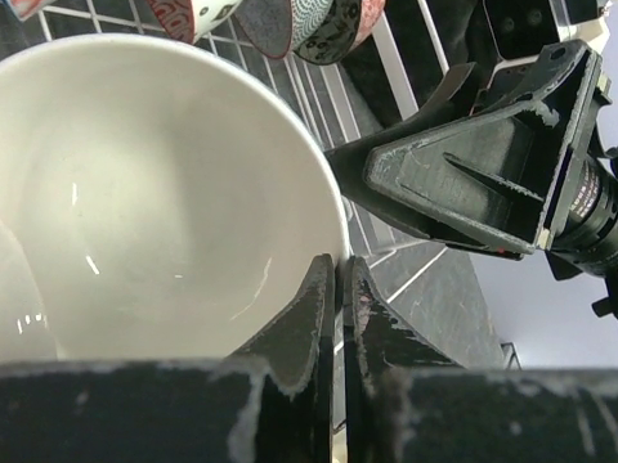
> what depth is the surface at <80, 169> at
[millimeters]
167
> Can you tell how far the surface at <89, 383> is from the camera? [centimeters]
3.5
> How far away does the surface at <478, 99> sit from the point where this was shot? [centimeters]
26.3
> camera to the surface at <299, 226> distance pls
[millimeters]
168
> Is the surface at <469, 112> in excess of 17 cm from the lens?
Yep.
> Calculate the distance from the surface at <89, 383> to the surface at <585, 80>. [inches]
9.2
